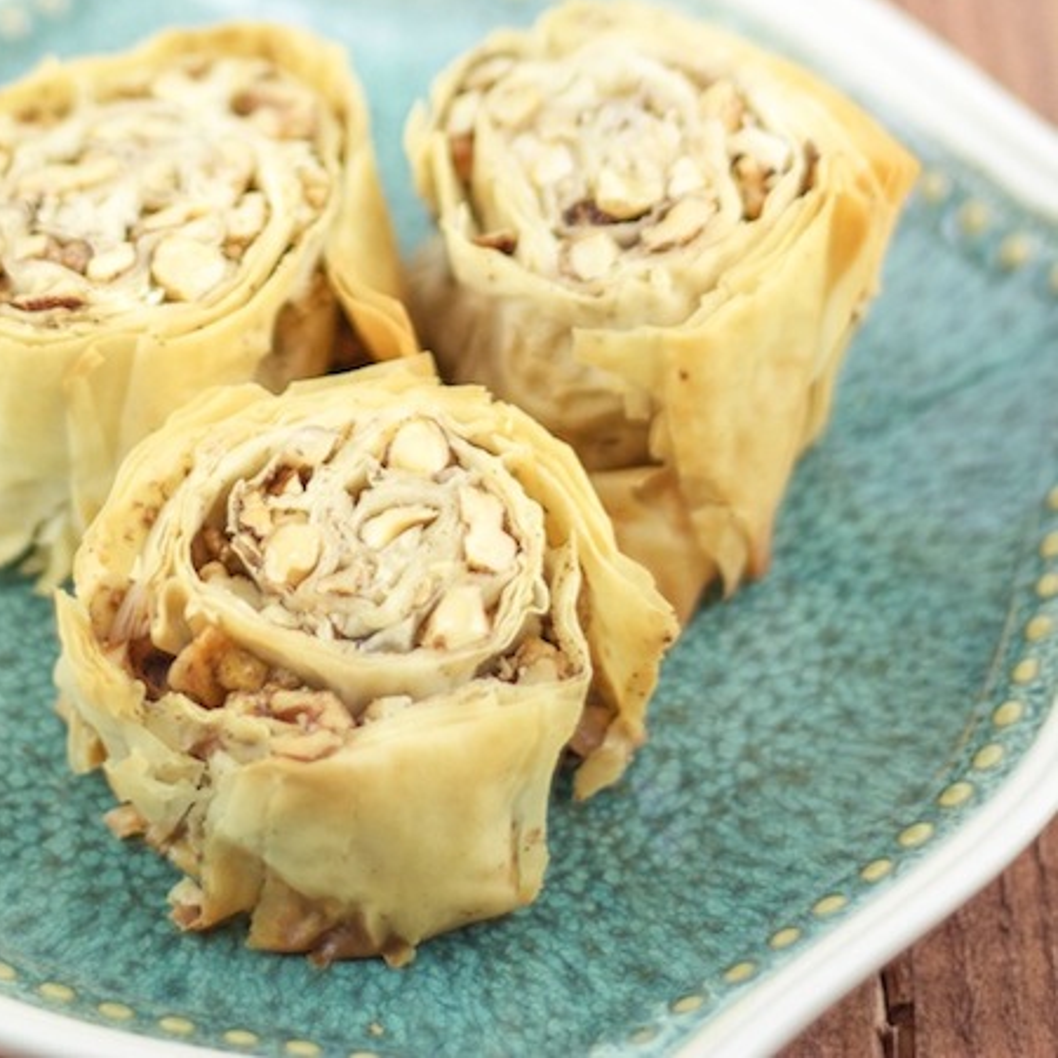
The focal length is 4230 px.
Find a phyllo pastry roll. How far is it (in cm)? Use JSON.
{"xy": [652, 259], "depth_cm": 48.5}
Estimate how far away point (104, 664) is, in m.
0.45
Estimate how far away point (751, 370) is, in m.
0.48
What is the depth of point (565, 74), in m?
0.51
